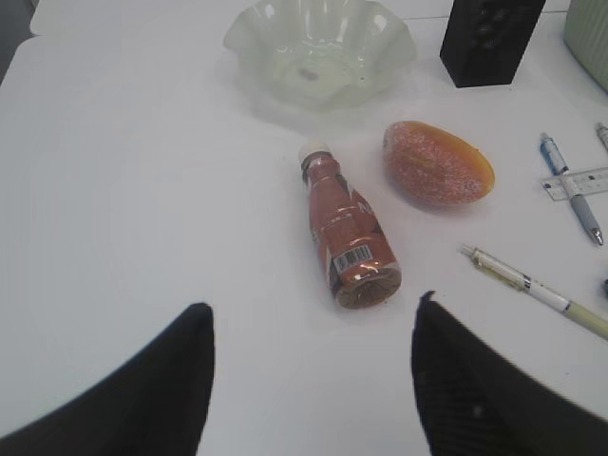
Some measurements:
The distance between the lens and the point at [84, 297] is 39 cm.
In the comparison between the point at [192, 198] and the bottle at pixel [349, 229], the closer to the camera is the bottle at pixel [349, 229].
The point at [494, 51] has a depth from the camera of 54 cm.
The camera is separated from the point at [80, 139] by 50 cm.
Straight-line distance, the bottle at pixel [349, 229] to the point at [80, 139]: 32 cm.
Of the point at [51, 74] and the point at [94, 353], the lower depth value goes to the point at [94, 353].
